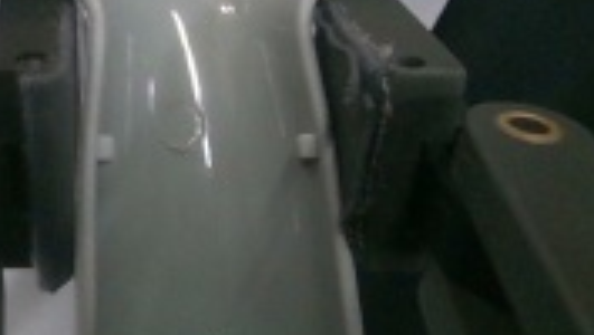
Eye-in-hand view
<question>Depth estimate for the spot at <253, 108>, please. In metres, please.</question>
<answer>0.098</answer>
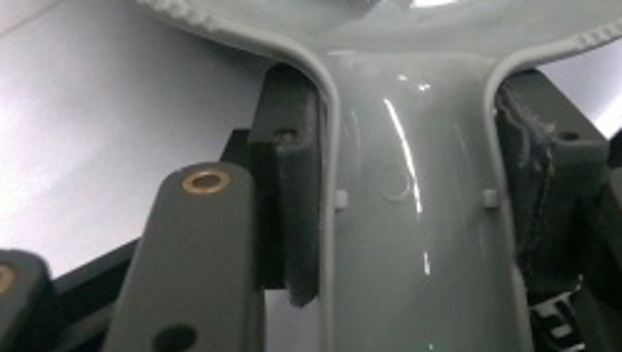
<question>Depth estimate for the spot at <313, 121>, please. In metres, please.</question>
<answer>0.085</answer>
